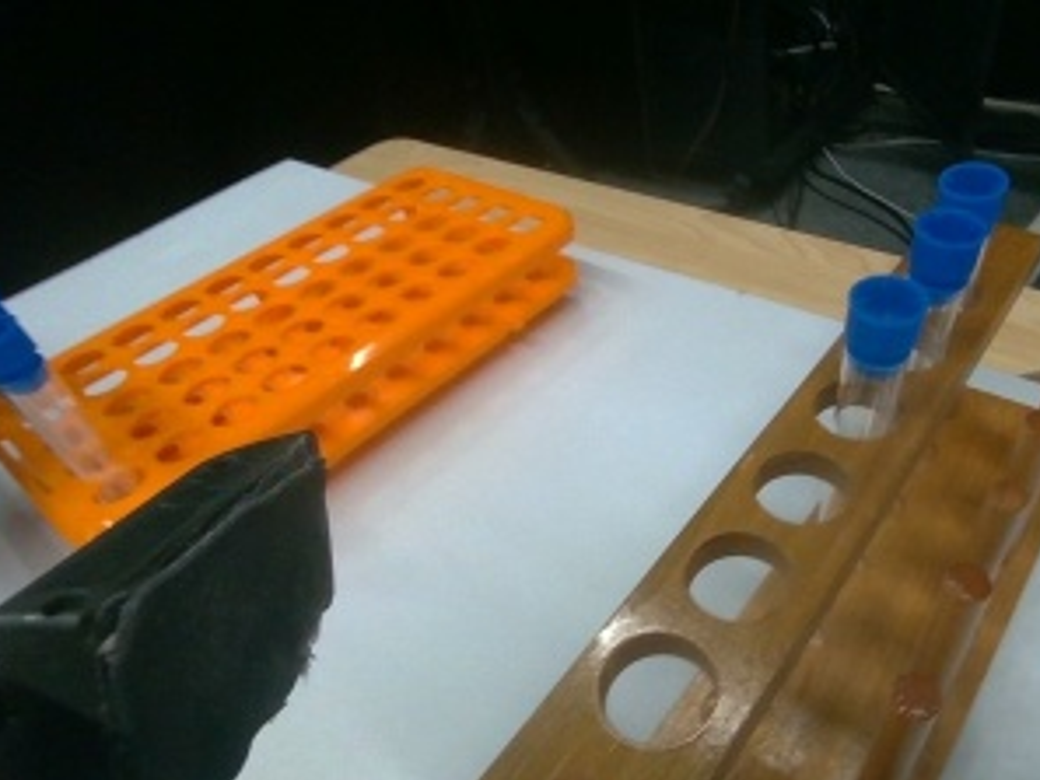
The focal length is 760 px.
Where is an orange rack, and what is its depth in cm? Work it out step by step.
Position in the image: (313, 341)
Opposite edges: (34, 496), (562, 214)
Size in the image = sqrt((562 - 34)**2 + (496 - 214)**2) = 599 px
Physical size ~ 24.0 cm
Distance from the camera = focal length * physical size / size in the image = 760 * 24.0 / 599 = 30.5 cm
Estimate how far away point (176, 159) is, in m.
1.110
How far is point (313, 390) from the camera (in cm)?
28.9
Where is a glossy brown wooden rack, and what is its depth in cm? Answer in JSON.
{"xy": [796, 743], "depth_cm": 20.3}
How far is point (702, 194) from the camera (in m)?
1.659
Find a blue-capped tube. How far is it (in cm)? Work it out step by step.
Position in the image: (884, 302)
Opposite edges: (845, 354), (904, 361)
Size in the image = sqrt((904 - 845)**2 + (361 - 354)**2) = 59 px
Physical size ~ 1.2 cm
Distance from the camera = focal length * physical size / size in the image = 760 * 1.2 / 59 = 15.5 cm
